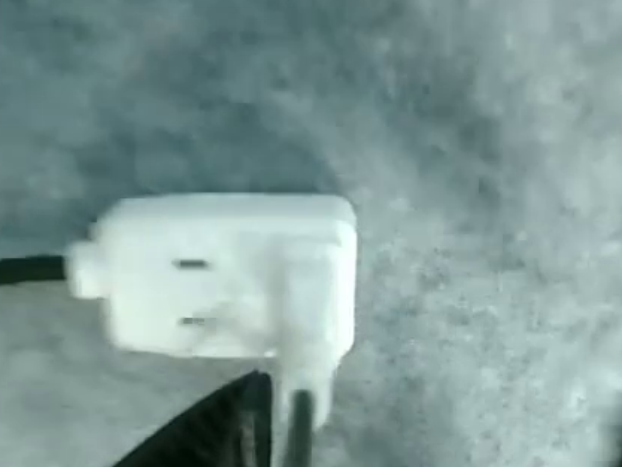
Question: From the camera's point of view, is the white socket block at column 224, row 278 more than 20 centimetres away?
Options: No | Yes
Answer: No

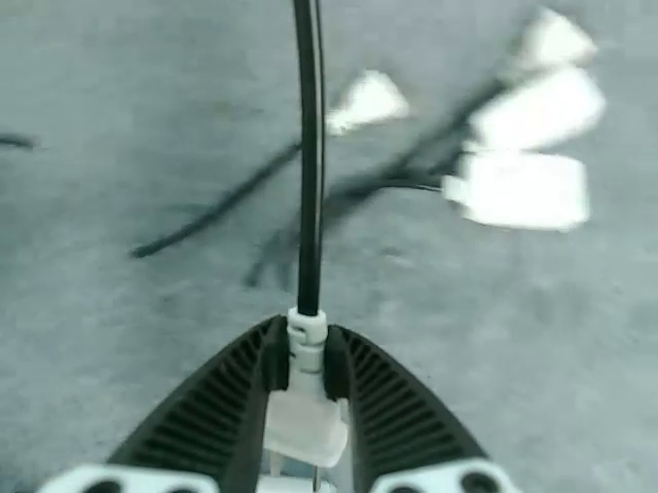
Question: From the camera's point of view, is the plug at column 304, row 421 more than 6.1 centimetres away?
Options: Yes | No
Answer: Yes

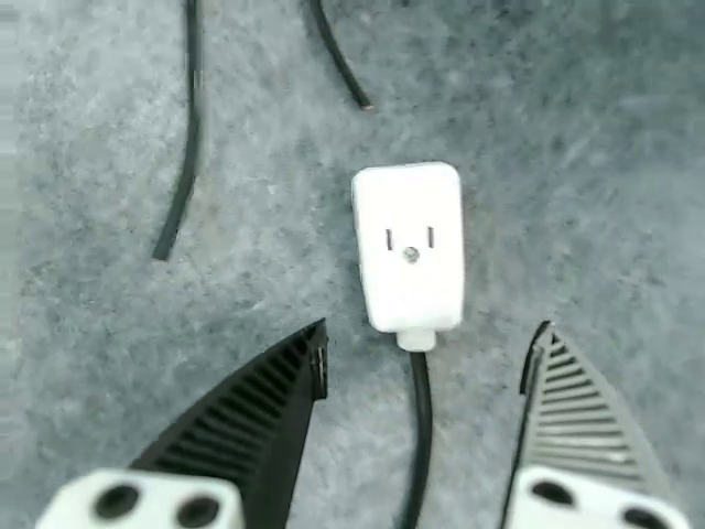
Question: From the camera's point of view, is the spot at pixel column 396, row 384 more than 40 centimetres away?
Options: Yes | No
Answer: No

